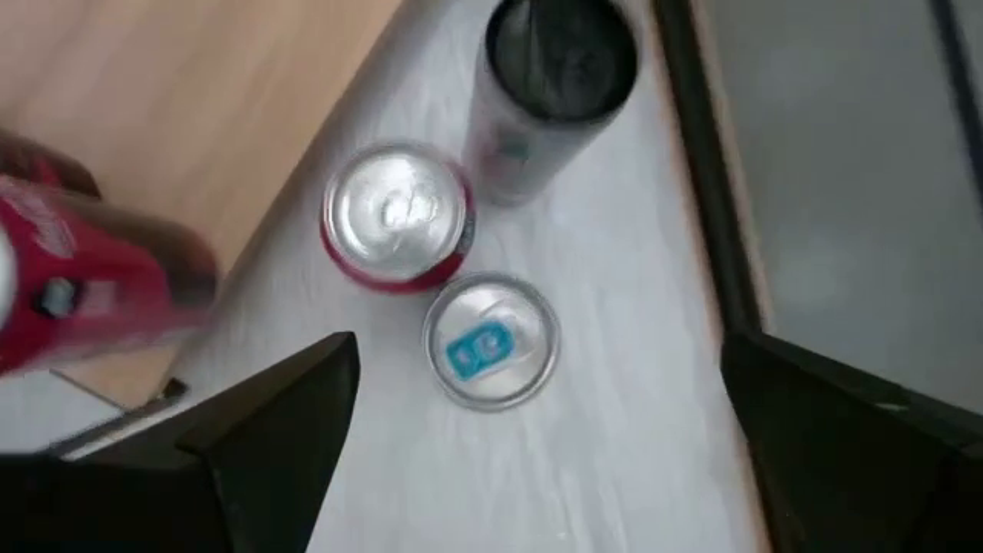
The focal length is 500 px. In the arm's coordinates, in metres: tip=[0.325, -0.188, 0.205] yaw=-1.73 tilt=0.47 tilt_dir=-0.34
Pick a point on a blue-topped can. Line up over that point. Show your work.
Blue-topped can: pixel (492, 341)
Spot straight below the gripper: (501, 348)
Offset right in the picture ≈ -0.003 m
Offset up in the picture ≈ 0.002 m
Picture right, in the arm's axes = (cos(yaw), sin(yaw)) = (cos(-1.73), sin(-1.73)) = (-0.159, -0.987)
Picture up, in the arm's axes = (-sin(yaw), cos(yaw)) = (0.987, -0.159)
Move = offset right × picture right + offset up × picture up = -0.003 × (-0.159, -0.987) + 0.002 × (0.987, -0.159) = (0.002, 0.003) m
Goal = tip + move = (0.325, -0.188) + (0.002, 0.003) = (0.327, -0.185) m
Length of the move = √(0.002² + 0.003²) = 0.004 m
Lined up to begin with (within 0.02 m)? 0.004 < 0.02, so yes
